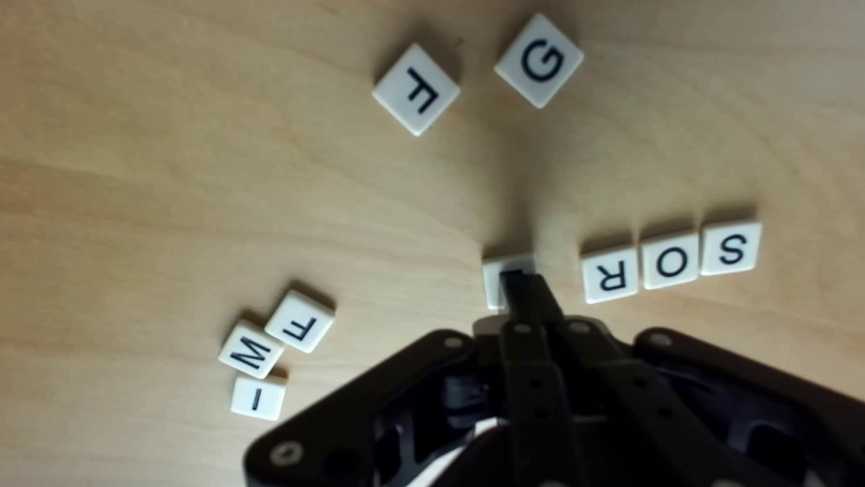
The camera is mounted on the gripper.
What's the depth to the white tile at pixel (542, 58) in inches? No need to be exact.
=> 5 inches
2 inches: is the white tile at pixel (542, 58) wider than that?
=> no
